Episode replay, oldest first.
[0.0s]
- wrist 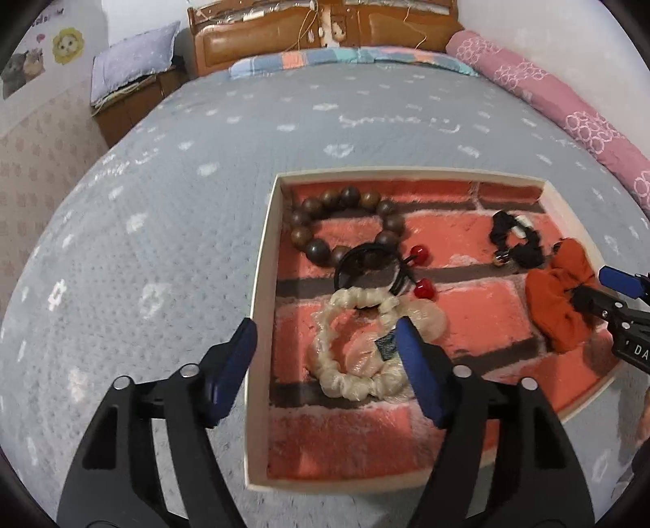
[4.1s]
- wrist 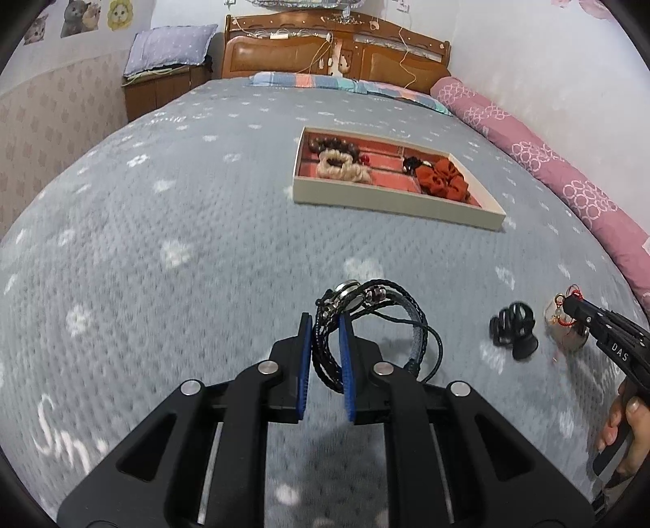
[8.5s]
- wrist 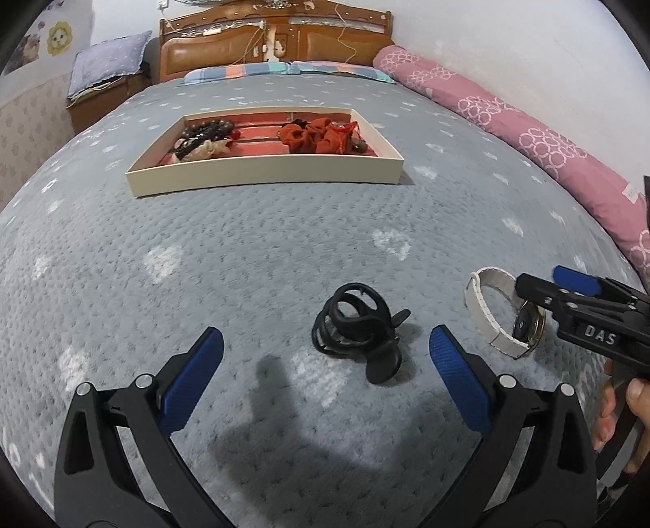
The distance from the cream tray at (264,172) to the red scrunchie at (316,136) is 11 centimeters.
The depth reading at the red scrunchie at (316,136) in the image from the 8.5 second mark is 31 centimeters.
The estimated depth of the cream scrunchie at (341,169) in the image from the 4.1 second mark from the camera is 33 centimeters.
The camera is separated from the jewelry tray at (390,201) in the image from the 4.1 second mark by 31 centimeters.
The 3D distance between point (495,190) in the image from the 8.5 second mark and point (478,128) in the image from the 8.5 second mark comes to 60 centimeters.
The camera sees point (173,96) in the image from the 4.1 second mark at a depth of 122 centimeters.
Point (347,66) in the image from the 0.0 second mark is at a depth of 83 centimeters.
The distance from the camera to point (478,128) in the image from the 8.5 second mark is 71 centimeters.
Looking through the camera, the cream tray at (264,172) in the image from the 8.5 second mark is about 25 centimeters away.
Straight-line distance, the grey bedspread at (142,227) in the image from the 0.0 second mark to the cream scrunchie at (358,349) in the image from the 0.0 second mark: 28 centimeters.
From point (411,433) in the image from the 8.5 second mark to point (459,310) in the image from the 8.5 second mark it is 10 centimeters.
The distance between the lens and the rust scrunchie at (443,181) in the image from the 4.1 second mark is 37 centimeters.
